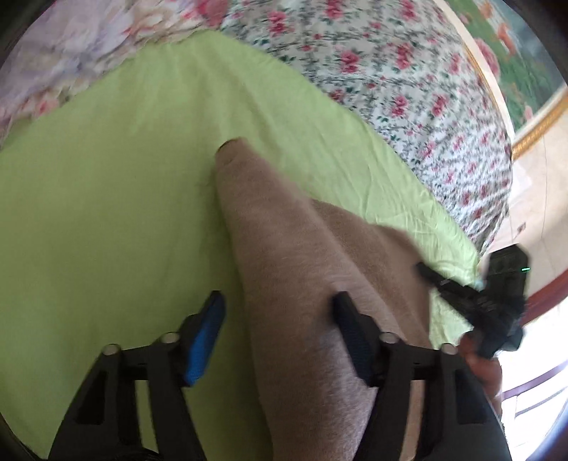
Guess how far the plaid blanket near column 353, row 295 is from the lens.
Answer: I can't find the plaid blanket in this picture.
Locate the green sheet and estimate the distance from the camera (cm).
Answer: column 107, row 213, 12.4 cm
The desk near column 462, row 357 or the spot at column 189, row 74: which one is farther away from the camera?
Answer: No desk in view, so I can't say.
